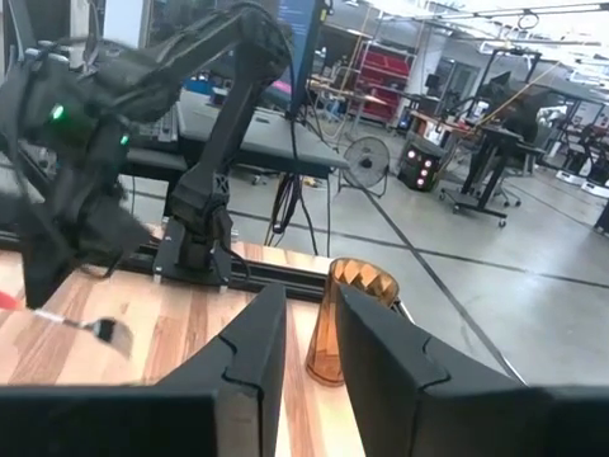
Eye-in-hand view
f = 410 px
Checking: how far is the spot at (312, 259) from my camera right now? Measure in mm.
820 mm
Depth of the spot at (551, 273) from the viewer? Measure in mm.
3649 mm
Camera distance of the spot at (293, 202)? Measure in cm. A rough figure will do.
153 cm
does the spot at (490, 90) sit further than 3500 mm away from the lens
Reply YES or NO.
YES
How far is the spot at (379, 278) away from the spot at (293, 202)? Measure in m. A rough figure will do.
1.03 m
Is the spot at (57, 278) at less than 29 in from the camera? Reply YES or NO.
YES
